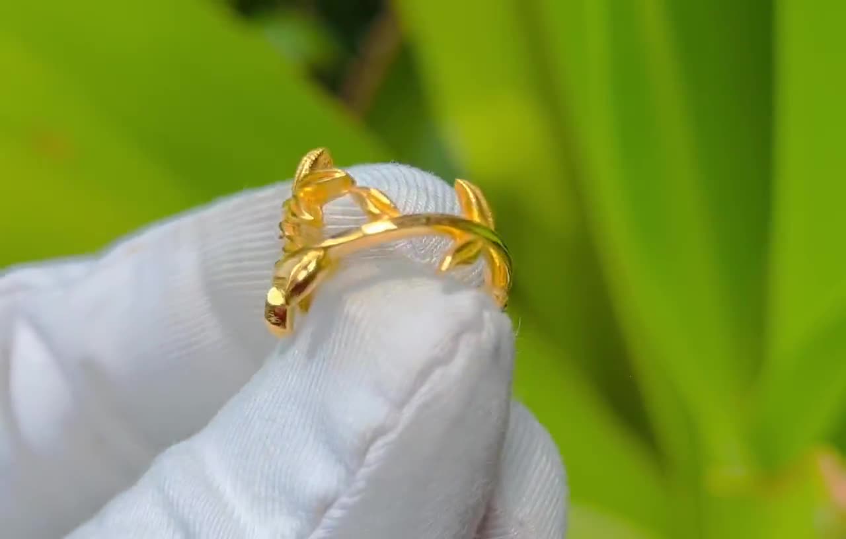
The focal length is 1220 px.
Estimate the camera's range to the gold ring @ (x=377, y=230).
Approx. 10.1 cm
